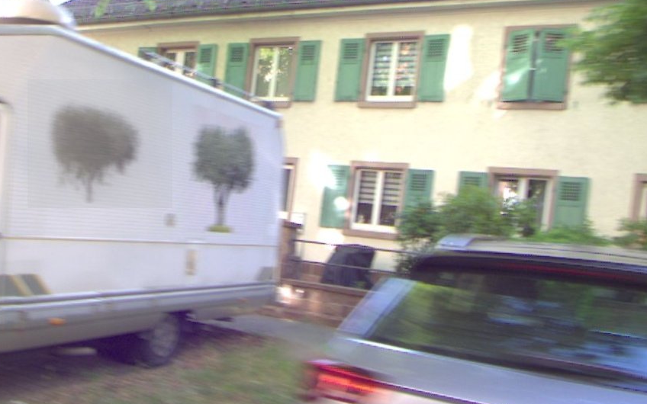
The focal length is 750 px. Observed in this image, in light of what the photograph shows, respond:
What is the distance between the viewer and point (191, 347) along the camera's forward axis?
8.46 metres

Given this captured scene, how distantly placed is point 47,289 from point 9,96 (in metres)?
1.44

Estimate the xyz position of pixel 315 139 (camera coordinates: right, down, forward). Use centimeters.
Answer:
(-23, -135, 1744)

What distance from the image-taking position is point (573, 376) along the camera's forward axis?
2.30m

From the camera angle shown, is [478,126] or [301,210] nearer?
[478,126]

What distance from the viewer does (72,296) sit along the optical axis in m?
5.78

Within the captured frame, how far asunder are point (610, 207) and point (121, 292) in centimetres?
1107

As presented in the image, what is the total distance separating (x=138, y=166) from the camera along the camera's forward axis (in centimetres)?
669

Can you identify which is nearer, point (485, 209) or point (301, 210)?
point (485, 209)

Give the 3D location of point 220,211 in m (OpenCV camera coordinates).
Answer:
(-1.11, 0.09, 8.01)

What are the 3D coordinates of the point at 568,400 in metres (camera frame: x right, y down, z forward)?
(0.68, 0.54, 2.21)

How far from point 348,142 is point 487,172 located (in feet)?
10.1

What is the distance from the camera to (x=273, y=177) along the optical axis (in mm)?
9130

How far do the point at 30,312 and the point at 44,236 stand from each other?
567 millimetres

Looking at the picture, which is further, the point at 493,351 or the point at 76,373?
the point at 76,373

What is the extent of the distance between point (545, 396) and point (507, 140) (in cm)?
1399

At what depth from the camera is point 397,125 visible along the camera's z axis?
16.7m

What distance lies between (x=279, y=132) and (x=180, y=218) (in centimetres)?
234

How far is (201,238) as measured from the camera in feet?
25.1

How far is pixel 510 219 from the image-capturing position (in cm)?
1224

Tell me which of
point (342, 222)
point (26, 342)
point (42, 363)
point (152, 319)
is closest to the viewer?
point (26, 342)

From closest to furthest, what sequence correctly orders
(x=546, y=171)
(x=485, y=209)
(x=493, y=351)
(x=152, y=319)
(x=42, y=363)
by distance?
(x=493, y=351), (x=42, y=363), (x=152, y=319), (x=485, y=209), (x=546, y=171)

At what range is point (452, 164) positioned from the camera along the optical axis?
53.1 ft
